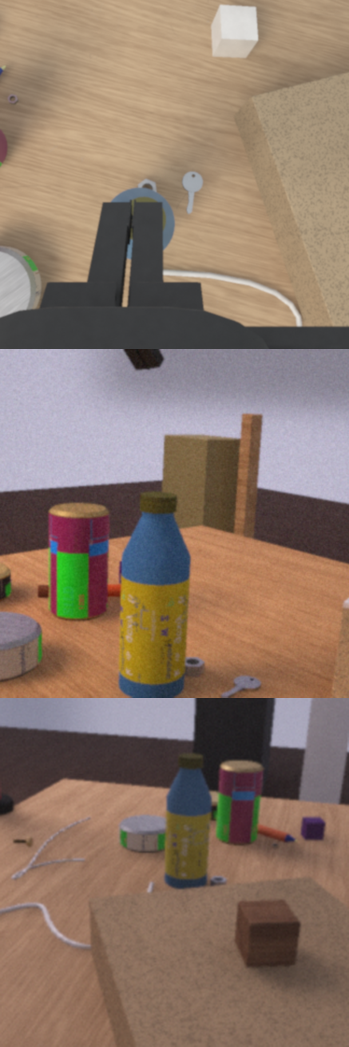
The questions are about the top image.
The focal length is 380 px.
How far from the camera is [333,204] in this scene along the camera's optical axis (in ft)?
1.267

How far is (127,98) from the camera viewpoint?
441mm

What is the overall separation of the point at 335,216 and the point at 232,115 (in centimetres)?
16.0

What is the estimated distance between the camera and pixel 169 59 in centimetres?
45.7

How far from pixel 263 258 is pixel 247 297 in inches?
1.82

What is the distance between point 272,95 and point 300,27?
0.506 ft

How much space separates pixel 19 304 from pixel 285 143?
30.0cm

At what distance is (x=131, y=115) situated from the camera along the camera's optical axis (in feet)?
1.436

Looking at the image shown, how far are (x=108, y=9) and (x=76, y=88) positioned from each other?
0.109 meters

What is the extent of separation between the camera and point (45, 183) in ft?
1.345

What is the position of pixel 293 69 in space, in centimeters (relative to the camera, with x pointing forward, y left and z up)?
(47.9, -14.9, 13.2)

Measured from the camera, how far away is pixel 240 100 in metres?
0.461

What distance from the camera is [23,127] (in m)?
0.417

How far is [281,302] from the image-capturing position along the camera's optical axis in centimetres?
42.5

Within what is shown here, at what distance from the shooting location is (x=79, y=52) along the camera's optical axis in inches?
17.40

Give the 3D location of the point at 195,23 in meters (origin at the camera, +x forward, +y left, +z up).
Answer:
(0.471, -0.026, 0.188)

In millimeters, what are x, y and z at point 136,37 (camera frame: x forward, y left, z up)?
(456, 46, 165)
